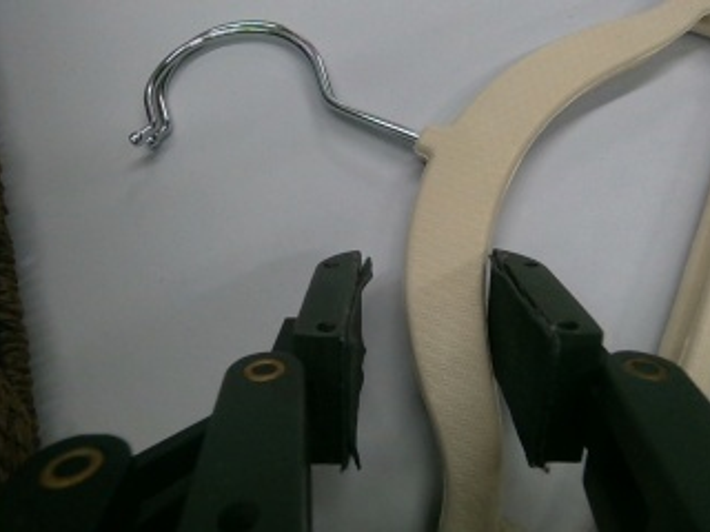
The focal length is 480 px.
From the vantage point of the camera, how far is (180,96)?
0.137m

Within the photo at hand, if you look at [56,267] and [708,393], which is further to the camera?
[56,267]

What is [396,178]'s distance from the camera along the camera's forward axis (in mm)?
123

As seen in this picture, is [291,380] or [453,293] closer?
[291,380]

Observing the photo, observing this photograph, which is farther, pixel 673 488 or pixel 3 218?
pixel 3 218

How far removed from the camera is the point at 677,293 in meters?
0.107

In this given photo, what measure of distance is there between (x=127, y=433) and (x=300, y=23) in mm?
120

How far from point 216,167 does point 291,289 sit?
4.0 cm

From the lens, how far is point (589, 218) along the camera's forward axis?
0.379 ft

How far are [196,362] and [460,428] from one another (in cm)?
5.9

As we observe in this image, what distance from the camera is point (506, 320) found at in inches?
3.23

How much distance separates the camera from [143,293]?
11.6 centimetres

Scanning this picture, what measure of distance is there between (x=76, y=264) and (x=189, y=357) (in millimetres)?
39

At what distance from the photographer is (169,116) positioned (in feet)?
0.443

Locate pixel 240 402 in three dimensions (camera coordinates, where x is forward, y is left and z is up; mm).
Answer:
(61, 14, -17)

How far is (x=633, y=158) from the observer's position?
0.396 feet

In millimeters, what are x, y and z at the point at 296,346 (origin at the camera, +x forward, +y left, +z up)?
(71, 9, -12)
